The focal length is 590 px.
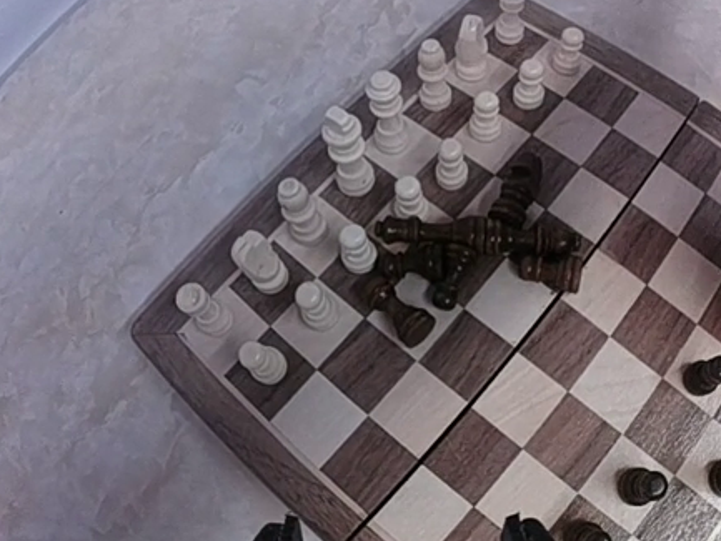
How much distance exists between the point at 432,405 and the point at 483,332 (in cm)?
3.8

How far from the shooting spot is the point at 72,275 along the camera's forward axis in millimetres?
318

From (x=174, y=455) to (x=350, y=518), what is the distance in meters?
0.100

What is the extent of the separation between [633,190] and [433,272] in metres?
0.107

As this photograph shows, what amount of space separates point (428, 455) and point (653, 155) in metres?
0.180

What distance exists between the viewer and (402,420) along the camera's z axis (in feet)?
0.779

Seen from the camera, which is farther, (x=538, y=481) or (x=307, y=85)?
(x=307, y=85)

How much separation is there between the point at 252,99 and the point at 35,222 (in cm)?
16.0

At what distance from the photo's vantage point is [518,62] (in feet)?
0.975

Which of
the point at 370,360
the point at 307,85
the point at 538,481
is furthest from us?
the point at 307,85

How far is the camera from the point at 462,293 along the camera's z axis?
0.831ft

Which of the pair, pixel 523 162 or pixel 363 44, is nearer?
pixel 523 162

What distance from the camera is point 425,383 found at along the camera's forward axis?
242mm

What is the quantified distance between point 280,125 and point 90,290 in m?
0.145

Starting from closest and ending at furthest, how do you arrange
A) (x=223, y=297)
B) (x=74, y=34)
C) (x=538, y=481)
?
1. (x=538, y=481)
2. (x=223, y=297)
3. (x=74, y=34)

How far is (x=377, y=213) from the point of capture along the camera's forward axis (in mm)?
274

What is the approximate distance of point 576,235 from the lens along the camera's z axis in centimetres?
24.4

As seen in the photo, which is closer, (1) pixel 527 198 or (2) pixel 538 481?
(2) pixel 538 481

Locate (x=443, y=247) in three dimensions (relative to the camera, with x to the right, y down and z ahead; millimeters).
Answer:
(36, -10, 250)

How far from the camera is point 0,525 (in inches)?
10.56

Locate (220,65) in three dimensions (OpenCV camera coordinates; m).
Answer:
(-0.092, -0.132, 0.359)

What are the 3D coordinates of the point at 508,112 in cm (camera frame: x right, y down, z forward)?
(7.5, -8.0, 28.5)

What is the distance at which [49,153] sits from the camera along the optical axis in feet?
1.172
